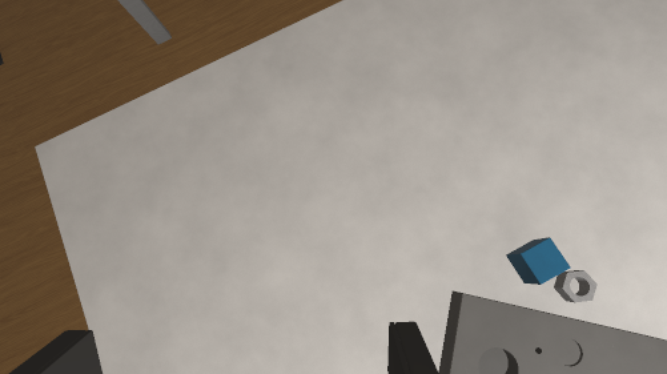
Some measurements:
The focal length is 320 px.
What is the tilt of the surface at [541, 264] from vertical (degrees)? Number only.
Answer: 90
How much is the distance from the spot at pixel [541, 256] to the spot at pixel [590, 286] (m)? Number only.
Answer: 0.055
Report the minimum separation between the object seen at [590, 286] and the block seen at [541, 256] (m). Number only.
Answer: 0.007
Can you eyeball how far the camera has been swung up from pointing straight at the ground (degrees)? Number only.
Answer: 16
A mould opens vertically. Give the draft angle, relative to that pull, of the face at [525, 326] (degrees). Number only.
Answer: 90
